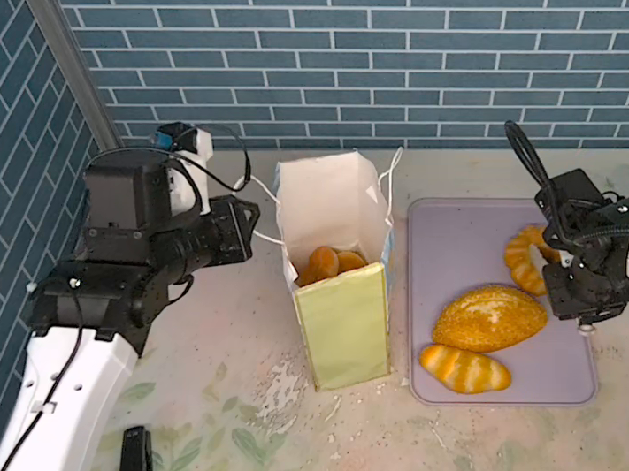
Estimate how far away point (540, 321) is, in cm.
98.3
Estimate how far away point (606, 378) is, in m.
0.948
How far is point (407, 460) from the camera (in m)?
0.877
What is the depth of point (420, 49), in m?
1.114
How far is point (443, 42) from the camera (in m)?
1.098
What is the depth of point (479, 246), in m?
1.090
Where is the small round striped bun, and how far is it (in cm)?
(330, 261), 98.1 cm
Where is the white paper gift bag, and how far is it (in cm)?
(341, 200), 94.0 cm
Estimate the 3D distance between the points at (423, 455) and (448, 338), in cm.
16.6
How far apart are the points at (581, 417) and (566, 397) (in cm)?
3.3
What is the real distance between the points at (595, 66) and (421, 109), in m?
0.319
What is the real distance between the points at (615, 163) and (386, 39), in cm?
50.6
